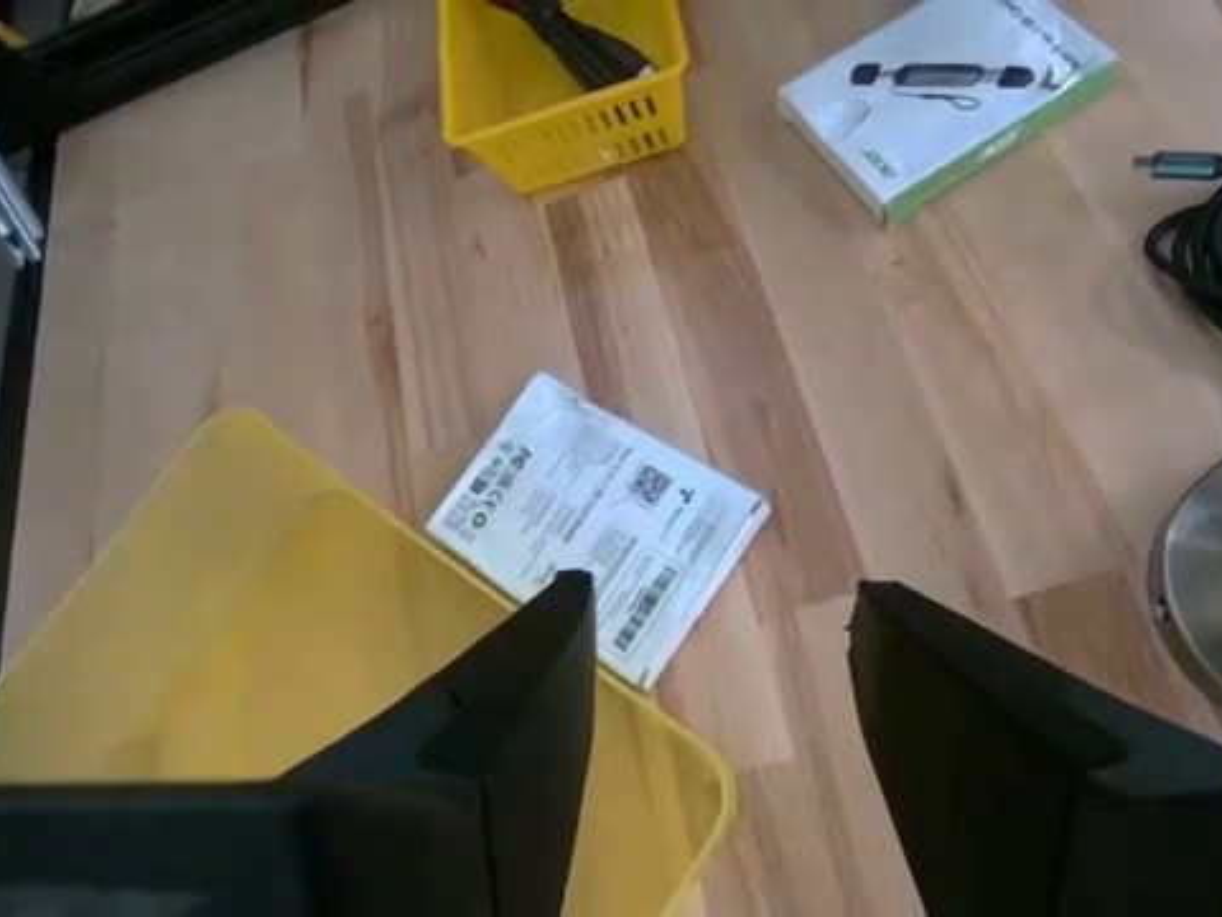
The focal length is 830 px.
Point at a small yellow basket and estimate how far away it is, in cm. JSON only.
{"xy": [551, 131], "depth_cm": 37.4}
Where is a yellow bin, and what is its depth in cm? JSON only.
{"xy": [263, 612], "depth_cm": 37.1}
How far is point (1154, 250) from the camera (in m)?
0.313
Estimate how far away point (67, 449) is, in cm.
44.4
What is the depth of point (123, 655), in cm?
34.7
